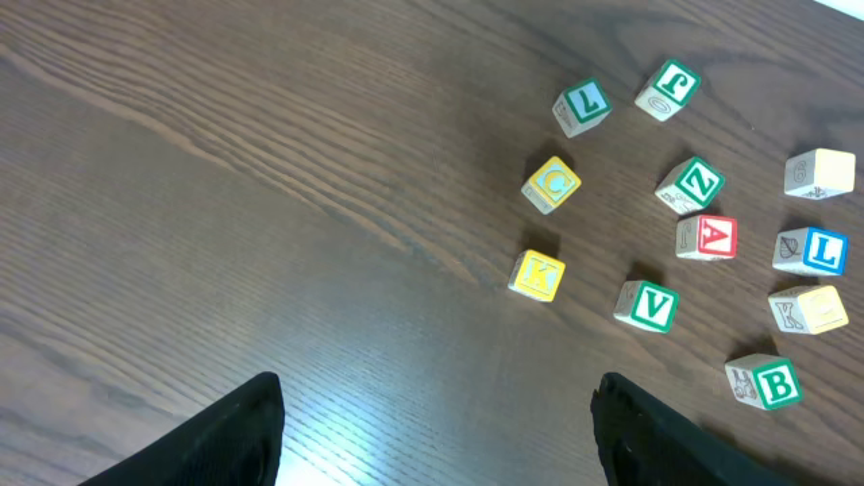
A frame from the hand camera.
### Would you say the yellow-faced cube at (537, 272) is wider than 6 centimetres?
Nope.

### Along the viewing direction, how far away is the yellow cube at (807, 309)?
About 32 centimetres.

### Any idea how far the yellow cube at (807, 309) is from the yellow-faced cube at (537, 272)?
About 20 centimetres.

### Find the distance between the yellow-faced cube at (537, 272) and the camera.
About 32 centimetres.

